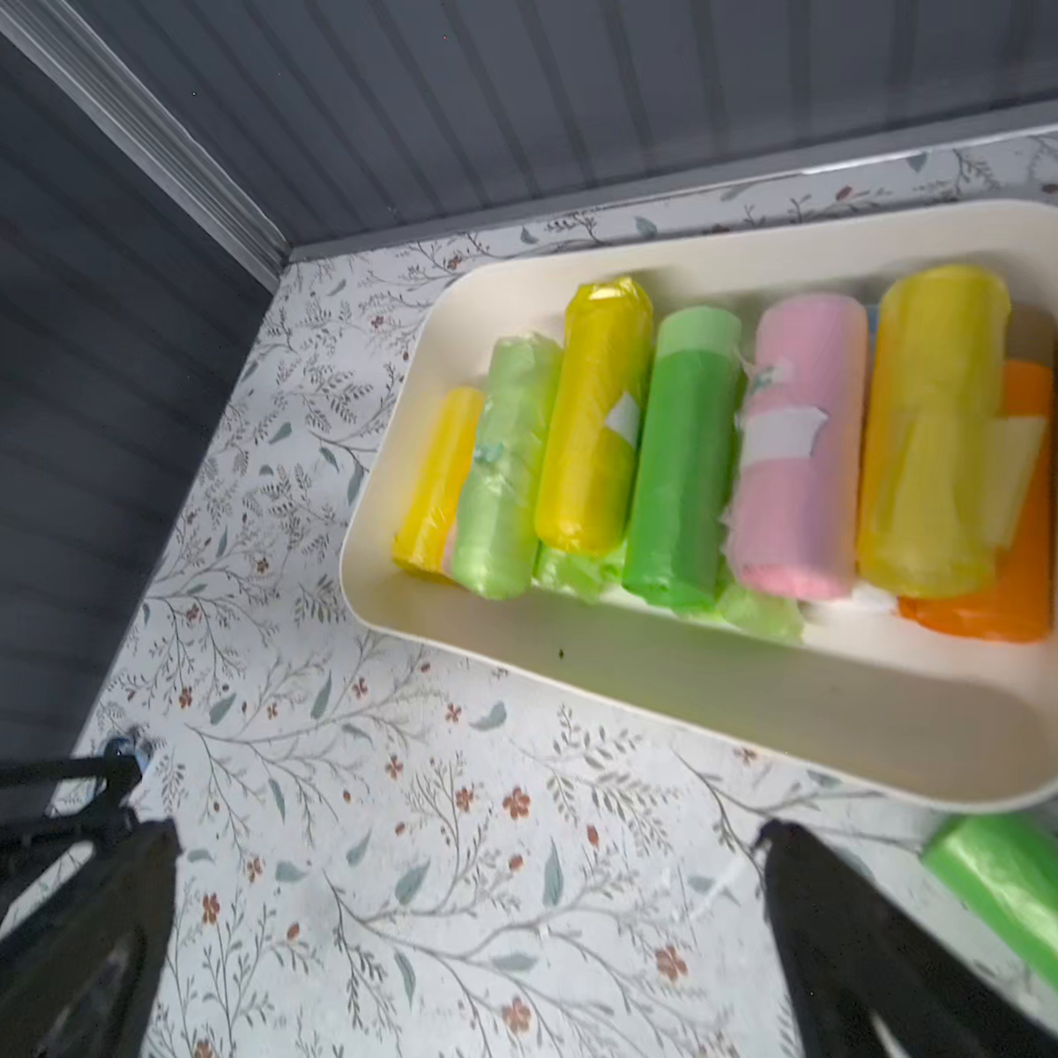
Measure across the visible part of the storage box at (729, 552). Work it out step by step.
Actual size ≈ 25.4 cm
Edge pixels: (723, 735), (741, 232)
Size in the image = sqrt((741 - 723)^2 + (735 - 232)^2) = 503 px
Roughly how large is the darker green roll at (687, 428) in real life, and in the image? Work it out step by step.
Actual size ≈ 15.1 cm
Edge pixels: (667, 608), (701, 306)
Size in the image = sqrt((701 - 667)^2 + (608 - 306)^2) = 304 px
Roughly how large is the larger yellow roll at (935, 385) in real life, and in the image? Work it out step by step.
Actual size ≈ 14.0 cm
Edge pixels: (923, 598), (942, 266)
Size in the image = sqrt((942 - 923)^2 + (598 - 266)^2) = 333 px
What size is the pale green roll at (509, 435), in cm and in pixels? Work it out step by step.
Actual size ≈ 14.9 cm
Edge pixels: (488, 597), (522, 336)
Size in the image = sqrt((522 - 488)^2 + (597 - 336)^2) = 263 px
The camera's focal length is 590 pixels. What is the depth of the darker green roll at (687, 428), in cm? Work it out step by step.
Distance from the camera = focal length * actual size / size in the image = 590 * 15.1 / 304 = 29.3 cm
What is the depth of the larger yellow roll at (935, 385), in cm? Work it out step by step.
Distance from the camera = focal length * actual size / size in the image = 590 * 14.0 / 333 = 24.8 cm
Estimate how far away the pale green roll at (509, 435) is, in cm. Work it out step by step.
Distance from the camera = focal length * actual size / size in the image = 590 * 14.9 / 263 = 33.4 cm
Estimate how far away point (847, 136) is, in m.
0.419
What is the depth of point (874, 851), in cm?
27.1
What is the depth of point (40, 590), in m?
0.597
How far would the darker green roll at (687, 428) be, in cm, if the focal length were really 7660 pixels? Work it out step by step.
Distance from the camera = focal length * actual size / size in the image = 7660 * 15.1 / 304 = 380.5 cm
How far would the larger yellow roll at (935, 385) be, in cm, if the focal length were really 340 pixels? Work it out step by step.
Distance from the camera = focal length * actual size / size in the image = 340 * 14.0 / 333 = 14.3 cm
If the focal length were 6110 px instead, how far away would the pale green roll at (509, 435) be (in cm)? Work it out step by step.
Distance from the camera = focal length * actual size / size in the image = 6110 * 14.9 / 263 = 346.2 cm
